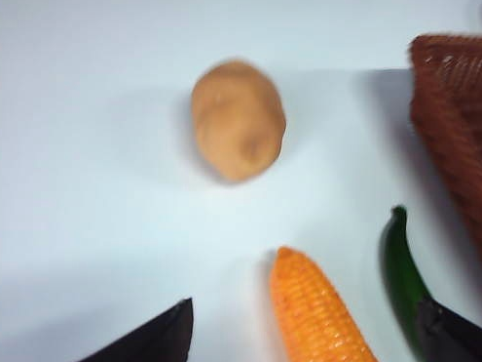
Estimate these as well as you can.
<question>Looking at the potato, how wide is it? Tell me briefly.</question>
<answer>The potato measures 64 mm across.</answer>
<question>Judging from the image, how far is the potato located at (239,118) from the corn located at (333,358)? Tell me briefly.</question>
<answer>From the potato to the corn it is 157 mm.</answer>
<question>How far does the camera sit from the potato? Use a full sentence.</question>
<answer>The image puts the potato at a depth of 283 mm.</answer>
